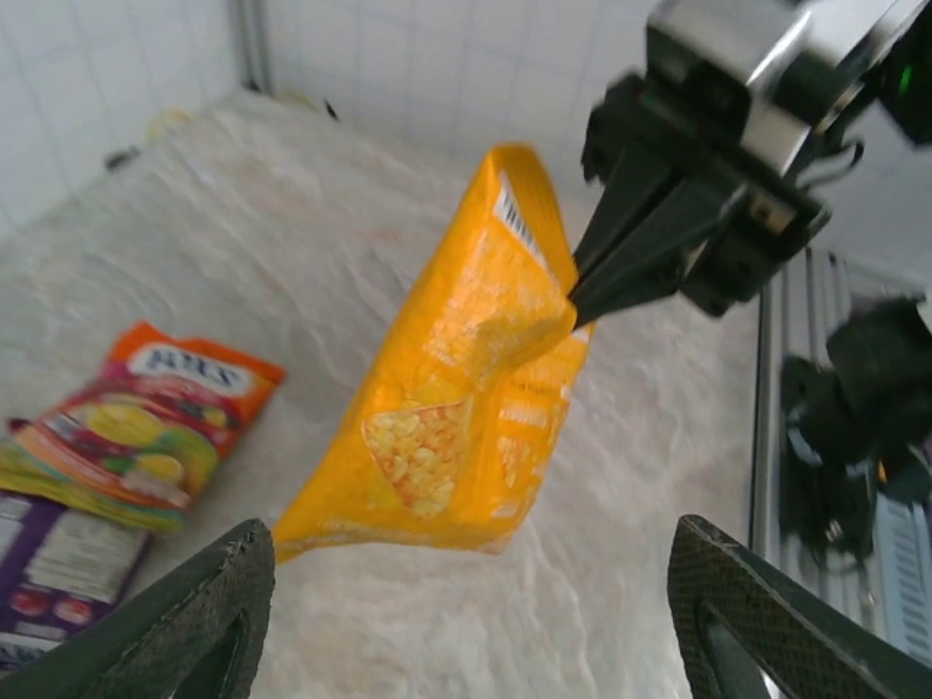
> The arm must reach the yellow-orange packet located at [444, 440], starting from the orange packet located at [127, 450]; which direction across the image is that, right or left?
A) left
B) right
B
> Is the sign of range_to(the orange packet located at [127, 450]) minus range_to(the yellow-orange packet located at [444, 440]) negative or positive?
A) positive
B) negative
A
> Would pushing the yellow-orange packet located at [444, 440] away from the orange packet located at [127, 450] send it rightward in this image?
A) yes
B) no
A
